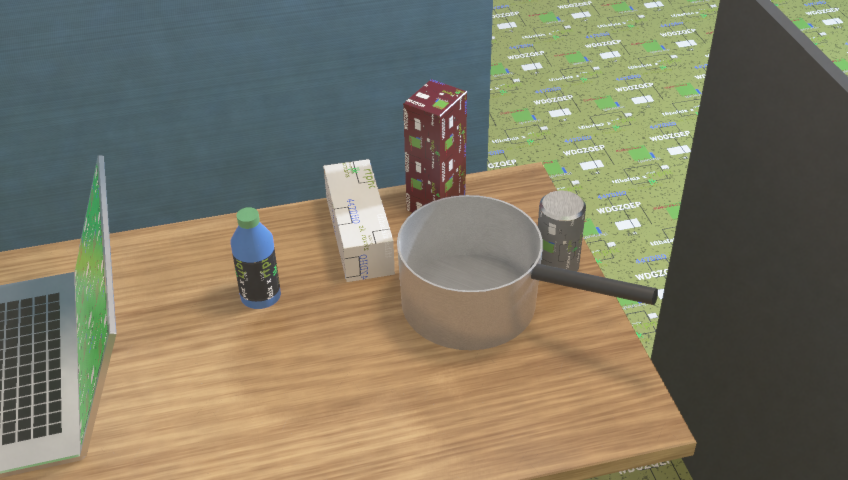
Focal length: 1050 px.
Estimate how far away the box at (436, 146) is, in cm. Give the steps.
Real size ≈ 9.5 cm
Edges: (405, 146), (465, 146)
Size in the image = 465 − 405 = 60 px
Depth = focal length × real size ÷ size in the image = 1050 × 9.5 ÷ 60 = 166.2 cm
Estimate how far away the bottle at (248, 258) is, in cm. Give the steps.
Real size ≈ 5.5 cm
Edges: (234, 261), (274, 254)
Size in the image = √((274 − 234)² + (261 − 254)²) = 41 px
Depth = focal length × real size ÷ size in the image = 1050 × 5.5 ÷ 41 = 140.9 cm
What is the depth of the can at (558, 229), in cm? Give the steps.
Real size ≈ 6.2 cm
Edges: (538, 227), (582, 232)
Size in the image = √((582 − 538)² + (232 − 227)²) = 44 px
Depth = focal length × real size ÷ size in the image = 1050 × 6.2 ÷ 44 = 148.0 cm
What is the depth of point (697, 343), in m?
1.961
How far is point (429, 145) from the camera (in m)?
1.556
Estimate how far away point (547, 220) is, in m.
1.480
